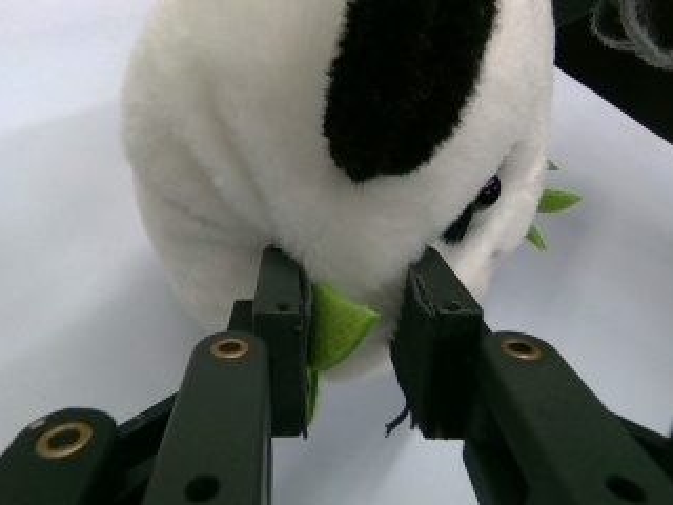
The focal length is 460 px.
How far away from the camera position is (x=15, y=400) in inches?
4.98

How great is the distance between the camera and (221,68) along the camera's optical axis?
0.086 metres

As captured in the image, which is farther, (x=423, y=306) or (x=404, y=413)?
(x=404, y=413)

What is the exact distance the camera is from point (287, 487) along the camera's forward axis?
0.143 m

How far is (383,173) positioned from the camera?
83 millimetres

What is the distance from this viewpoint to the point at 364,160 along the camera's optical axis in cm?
8.1

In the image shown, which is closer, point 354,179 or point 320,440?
point 354,179

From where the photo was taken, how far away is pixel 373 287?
0.092 m

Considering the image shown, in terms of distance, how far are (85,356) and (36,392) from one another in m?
0.017

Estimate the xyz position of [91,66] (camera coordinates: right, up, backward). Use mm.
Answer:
(-125, 95, -223)

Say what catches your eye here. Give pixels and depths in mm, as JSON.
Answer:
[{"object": "green felt leaf", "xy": [337, 333], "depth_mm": 89}]

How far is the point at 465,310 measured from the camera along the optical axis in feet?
0.256

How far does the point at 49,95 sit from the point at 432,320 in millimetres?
209

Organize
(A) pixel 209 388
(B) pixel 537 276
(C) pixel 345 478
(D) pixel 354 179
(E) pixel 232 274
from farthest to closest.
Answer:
(B) pixel 537 276 > (C) pixel 345 478 > (E) pixel 232 274 > (D) pixel 354 179 > (A) pixel 209 388

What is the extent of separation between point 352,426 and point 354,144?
0.377ft

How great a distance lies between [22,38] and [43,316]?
0.520 ft

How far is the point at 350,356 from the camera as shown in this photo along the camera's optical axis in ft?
0.319

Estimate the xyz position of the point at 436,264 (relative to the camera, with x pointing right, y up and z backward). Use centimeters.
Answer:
(2.0, -0.2, -9.4)
